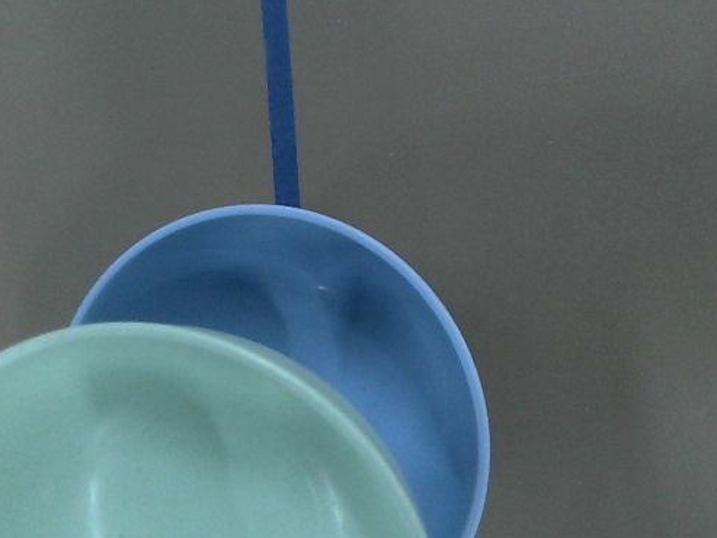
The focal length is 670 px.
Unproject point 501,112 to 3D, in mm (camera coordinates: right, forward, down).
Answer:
(50, 233, -55)

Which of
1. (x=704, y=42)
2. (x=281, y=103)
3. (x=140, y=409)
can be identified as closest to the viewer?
(x=140, y=409)

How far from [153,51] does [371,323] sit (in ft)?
0.45

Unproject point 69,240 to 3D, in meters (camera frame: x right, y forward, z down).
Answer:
(-0.117, 0.274, -0.012)

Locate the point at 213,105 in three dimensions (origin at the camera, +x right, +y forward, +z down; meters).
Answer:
(-0.056, 0.258, -0.063)

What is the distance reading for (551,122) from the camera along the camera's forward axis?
230 mm

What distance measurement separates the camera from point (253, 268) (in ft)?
0.77

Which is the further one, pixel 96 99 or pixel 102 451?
pixel 96 99

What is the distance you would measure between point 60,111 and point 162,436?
154 mm

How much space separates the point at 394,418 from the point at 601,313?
0.08 m

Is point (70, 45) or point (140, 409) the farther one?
point (70, 45)

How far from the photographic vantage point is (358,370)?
236 mm

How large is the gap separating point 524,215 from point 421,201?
3.7 centimetres

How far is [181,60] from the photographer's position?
0.26m

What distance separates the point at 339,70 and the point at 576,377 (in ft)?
0.46

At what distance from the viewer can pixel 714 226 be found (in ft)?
0.72

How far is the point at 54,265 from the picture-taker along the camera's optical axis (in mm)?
276

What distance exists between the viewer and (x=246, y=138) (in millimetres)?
255

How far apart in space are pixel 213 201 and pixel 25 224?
3.29 inches

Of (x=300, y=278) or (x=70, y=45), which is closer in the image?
(x=300, y=278)

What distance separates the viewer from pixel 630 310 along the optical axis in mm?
226

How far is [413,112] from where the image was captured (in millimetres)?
241

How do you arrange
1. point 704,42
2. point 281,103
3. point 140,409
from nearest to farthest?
point 140,409, point 704,42, point 281,103
